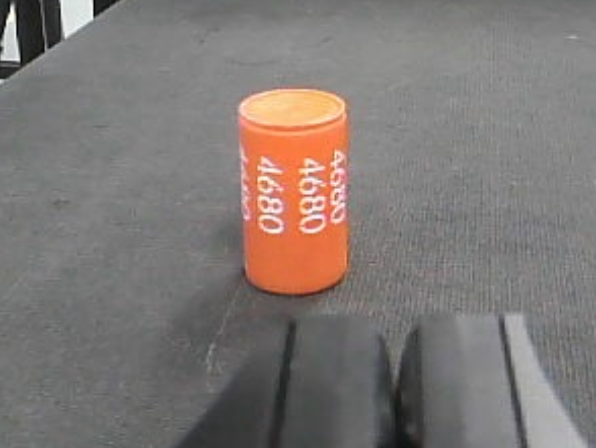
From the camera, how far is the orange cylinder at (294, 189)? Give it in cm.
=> ~41.9cm
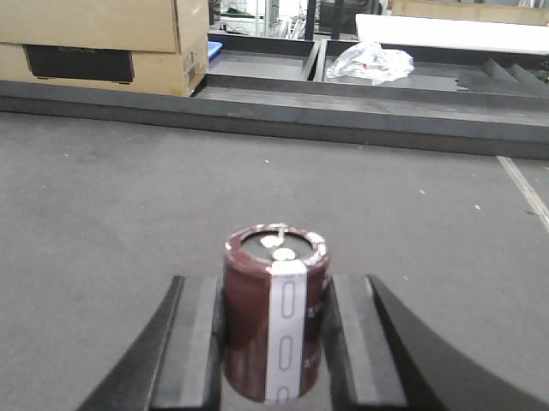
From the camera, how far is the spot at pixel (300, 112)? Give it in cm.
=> ~91.4cm
